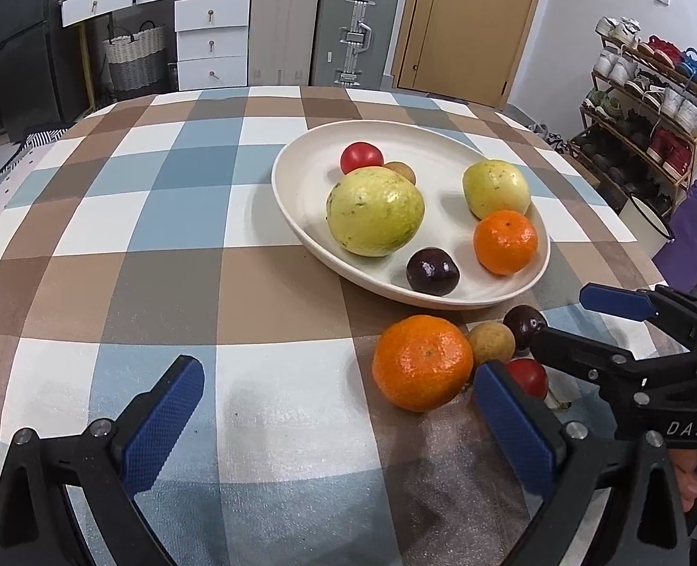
- Can you tell how far the plate @ 305,182 is from the camera?
- ~21.7 centimeters
- Can you tell how far the surface at 465,123 is from the camera?
- ~38.5 centimeters
- Can you tell how far the surface at 426,200 is from the camera?
- ~23.5 centimeters
- Can you tell how far the surface at 414,345 is from the camera?
- ~12.1 centimeters
- Can you tell how far the surface at 280,513 is from the camera?
- ~9.9 centimeters
- Can you tell how far the surface at 291,11 is from the camera?
- ~111.7 centimeters
- What distance separates the surface at 282,233 from the camera?
- ~19.1 centimeters
